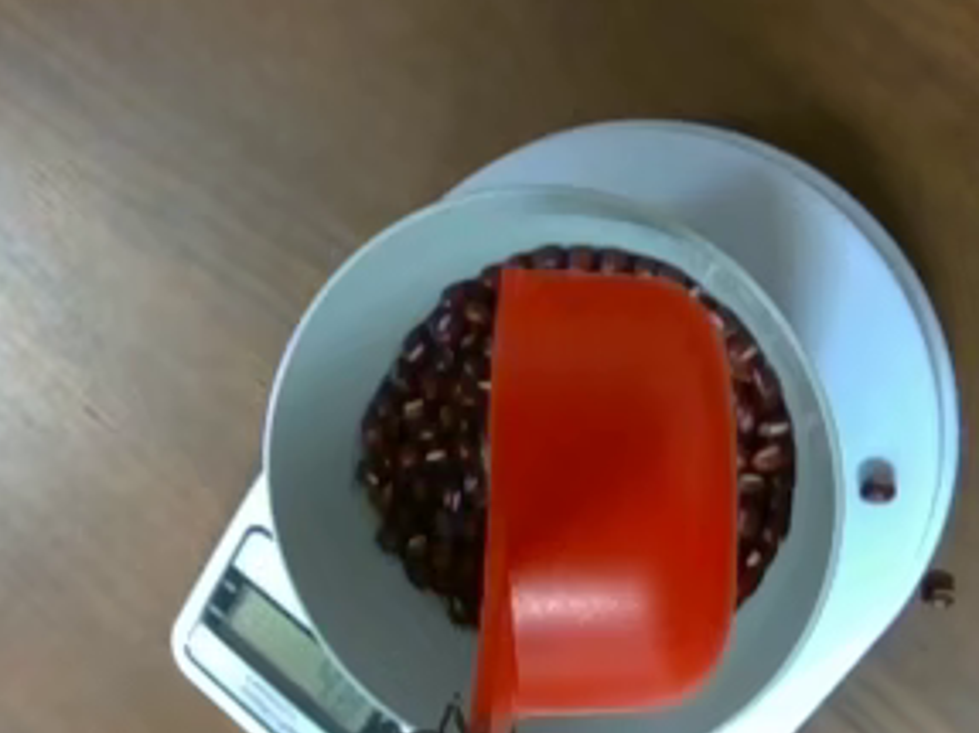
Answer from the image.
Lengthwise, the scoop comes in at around 0.050 meters.
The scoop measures 0.027 meters across.
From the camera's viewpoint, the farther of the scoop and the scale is the scale.
